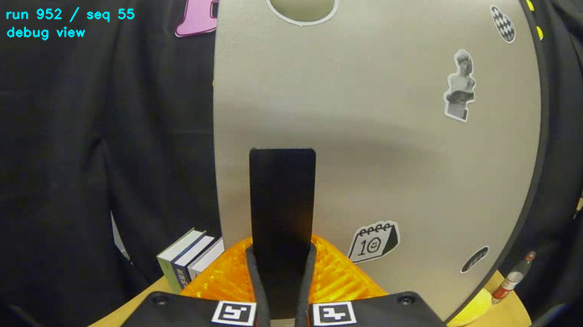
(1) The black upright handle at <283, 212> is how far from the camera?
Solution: roughly 138 mm
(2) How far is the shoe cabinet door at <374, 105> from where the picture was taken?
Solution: roughly 161 mm
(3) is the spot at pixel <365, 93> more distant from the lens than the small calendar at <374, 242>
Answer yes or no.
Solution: no
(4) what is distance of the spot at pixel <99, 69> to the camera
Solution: roughly 710 mm
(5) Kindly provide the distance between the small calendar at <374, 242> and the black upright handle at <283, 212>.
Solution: roughly 100 mm
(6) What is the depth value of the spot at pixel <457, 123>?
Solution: roughly 172 mm
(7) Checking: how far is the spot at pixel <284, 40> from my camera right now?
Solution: roughly 142 mm
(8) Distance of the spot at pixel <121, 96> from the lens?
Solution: roughly 775 mm
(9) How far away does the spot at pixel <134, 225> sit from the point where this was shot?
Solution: roughly 835 mm
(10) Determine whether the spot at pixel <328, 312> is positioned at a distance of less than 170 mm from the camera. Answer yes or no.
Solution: yes
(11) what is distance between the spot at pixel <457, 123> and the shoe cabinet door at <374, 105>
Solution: roughly 82 mm
